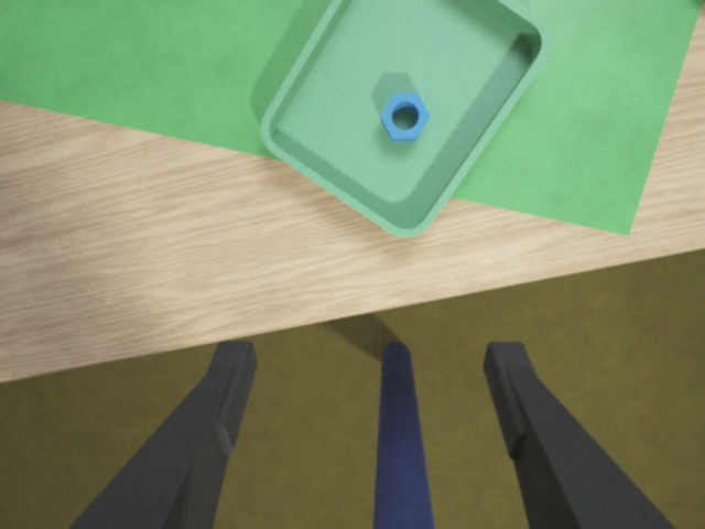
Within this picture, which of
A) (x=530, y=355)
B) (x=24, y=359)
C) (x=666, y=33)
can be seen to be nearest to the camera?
(x=666, y=33)

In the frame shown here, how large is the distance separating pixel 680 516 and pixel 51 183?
1806 mm

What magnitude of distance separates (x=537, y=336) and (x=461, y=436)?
39.6 cm

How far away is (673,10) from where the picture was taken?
31.0cm

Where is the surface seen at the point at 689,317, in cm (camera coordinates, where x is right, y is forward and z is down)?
(97.9, 124.0, 15.5)

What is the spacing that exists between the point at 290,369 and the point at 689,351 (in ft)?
3.927

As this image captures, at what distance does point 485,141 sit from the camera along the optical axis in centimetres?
31.1

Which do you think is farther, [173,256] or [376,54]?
[173,256]

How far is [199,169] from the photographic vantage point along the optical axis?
357mm

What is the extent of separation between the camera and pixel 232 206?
359 millimetres

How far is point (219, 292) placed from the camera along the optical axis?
370 millimetres

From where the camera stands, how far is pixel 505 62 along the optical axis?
1.055 feet

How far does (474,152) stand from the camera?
0.313 meters

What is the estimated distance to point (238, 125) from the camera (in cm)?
34.8

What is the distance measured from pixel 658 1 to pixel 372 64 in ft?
0.691

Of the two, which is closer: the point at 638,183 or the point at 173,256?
the point at 638,183

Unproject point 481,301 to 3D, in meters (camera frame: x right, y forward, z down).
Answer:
(0.390, 1.285, 0.111)
